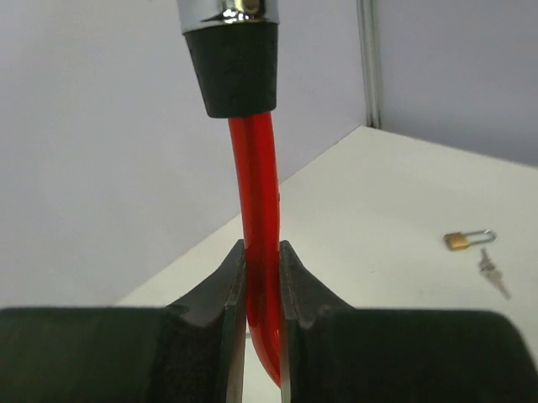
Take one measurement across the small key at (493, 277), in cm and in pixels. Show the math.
Real size ≈ 6.8 cm
Edges: (481, 259), (508, 299)
Size in pixels = √((508 − 481)² + (299 − 259)²) = 48 px
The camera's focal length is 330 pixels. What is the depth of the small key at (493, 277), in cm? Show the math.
Distance = focal length × real size ÷ size in pixels = 330 × 6.8 ÷ 48 = 46.8 cm
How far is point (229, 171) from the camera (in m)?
0.679
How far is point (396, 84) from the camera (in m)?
0.794
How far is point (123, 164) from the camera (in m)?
0.540
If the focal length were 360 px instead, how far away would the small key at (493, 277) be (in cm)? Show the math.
Distance = focal length × real size ÷ size in pixels = 360 × 6.8 ÷ 48 = 51.0 cm
